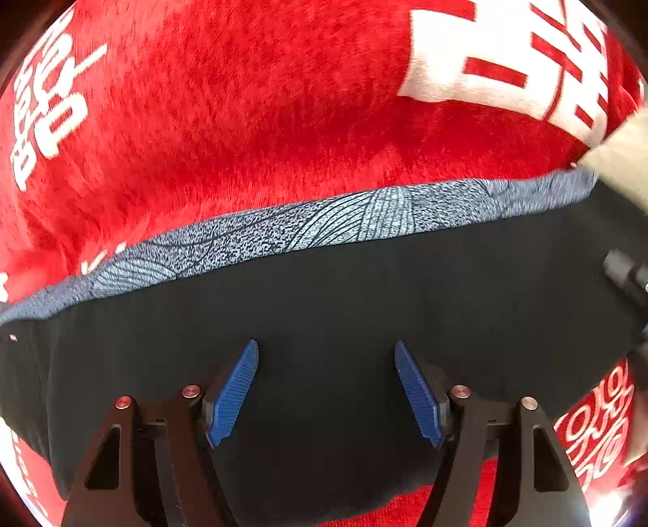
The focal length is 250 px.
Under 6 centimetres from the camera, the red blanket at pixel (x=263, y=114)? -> Nope
